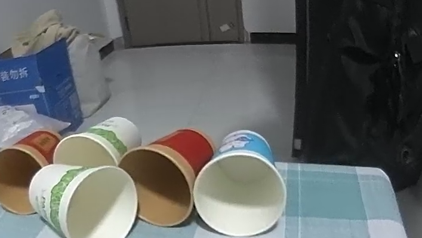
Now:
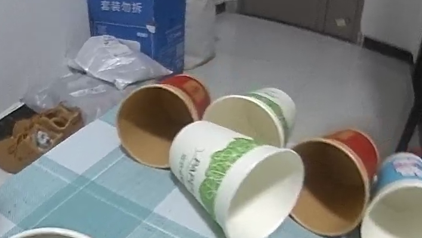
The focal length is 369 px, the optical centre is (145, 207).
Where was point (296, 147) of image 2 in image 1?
[121, 161]
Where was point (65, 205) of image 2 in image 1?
out of view
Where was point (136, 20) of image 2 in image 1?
[25, 84]
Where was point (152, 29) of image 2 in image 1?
[42, 89]
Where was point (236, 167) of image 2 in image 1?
[65, 194]
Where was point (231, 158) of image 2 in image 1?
[62, 188]
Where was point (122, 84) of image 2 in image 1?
hidden
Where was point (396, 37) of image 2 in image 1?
[278, 24]
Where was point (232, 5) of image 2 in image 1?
[120, 42]
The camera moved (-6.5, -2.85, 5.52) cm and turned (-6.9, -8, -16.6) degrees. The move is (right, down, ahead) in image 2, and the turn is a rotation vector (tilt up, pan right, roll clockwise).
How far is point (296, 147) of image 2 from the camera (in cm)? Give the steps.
In image 1: (121, 161)
Lens distortion: too large to triangulate
Estimated depth ≈ 23.4 cm
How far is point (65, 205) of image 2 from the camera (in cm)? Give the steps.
In image 1: out of view, so can't triangulate
Estimated depth ≈ 27.4 cm
